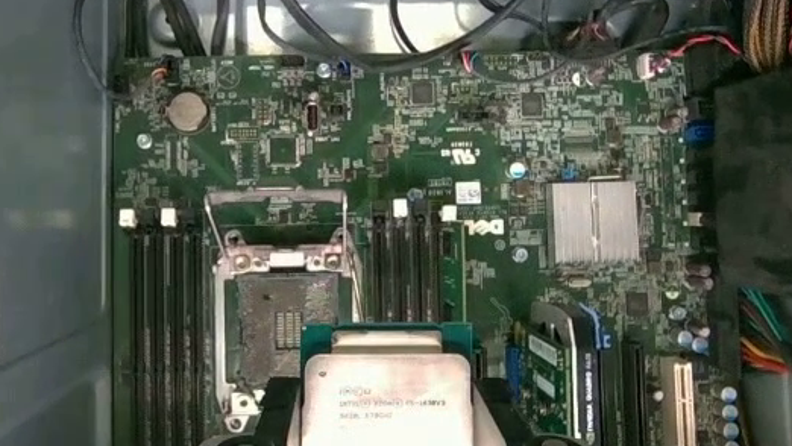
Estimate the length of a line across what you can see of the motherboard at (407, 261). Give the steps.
Actual size ≈ 30.6 cm
Edges: (113, 261), (700, 261)
Size in the image = 700 - 113 = 587 px
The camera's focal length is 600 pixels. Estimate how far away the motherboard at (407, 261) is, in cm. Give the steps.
Distance = focal length × actual size / size in the image = 600 × 30.6 / 587 = 31.3 cm
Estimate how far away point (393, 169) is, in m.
0.316
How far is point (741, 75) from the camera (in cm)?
28.5
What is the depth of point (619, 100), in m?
0.320
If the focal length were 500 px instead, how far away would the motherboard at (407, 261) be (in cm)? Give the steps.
Distance = focal length × actual size / size in the image = 500 × 30.6 / 587 = 26.1 cm
